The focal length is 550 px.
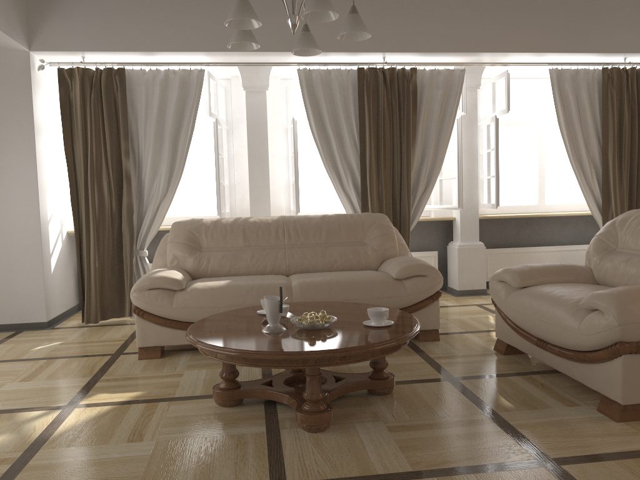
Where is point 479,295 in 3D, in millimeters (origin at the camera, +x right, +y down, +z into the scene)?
(1617, 562, 5633)

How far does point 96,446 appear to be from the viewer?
2321mm

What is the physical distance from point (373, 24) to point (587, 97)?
2218mm

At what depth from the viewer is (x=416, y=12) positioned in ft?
16.1

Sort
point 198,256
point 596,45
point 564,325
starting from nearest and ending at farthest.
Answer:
point 564,325, point 198,256, point 596,45

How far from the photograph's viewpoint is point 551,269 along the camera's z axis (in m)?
3.37

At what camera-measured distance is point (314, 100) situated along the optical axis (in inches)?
199

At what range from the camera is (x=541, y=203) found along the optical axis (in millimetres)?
6241

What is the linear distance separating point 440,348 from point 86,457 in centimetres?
228

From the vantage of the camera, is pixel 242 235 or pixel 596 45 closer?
pixel 242 235

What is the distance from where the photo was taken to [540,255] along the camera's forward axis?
6.05 meters

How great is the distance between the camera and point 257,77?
5267mm

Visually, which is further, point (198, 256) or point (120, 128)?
point (120, 128)

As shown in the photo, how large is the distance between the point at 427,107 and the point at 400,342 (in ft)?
10.9

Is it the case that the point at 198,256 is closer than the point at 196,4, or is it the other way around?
the point at 198,256

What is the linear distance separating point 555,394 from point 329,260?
6.37ft

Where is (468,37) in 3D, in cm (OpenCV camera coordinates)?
(134, -182, 499)

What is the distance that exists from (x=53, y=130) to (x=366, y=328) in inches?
151

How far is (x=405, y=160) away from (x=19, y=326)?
11.9 feet

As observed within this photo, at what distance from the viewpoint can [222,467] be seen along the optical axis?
6.89 ft

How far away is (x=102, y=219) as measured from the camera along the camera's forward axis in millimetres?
4788

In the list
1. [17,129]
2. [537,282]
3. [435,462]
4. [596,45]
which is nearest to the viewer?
[435,462]

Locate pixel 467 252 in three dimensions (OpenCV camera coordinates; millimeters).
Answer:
(1498, 124, 5618)
